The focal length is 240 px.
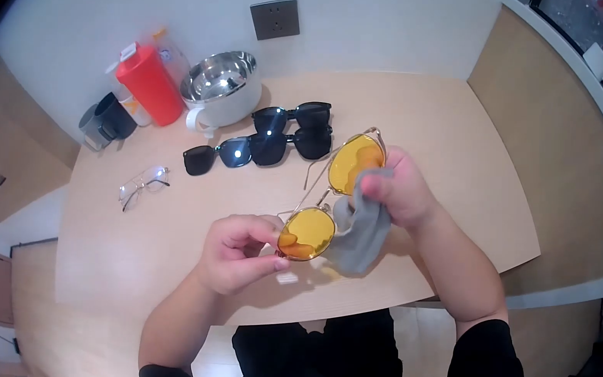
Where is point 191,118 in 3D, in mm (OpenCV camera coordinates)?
(-187, -123, 363)

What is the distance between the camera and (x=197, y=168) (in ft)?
1.369

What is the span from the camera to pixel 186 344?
238mm

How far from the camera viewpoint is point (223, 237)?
21.6 cm

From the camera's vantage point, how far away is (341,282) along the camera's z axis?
31.9cm

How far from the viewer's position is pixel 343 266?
11.04 inches

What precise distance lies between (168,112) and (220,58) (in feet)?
0.581

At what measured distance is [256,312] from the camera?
0.309 m

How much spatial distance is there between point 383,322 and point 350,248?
1.386ft

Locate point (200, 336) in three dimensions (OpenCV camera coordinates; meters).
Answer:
(-0.146, 0.202, 0.263)

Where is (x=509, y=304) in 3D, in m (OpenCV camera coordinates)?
(0.499, 0.261, 0.349)

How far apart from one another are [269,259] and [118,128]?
1.806 ft

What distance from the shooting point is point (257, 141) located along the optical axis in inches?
16.67

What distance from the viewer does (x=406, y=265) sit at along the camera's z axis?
32.0cm

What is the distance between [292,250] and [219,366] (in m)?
1.603

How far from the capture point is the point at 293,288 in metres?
0.324

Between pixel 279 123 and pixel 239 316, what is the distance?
33.5 centimetres

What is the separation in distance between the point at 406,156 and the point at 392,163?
2.3 centimetres
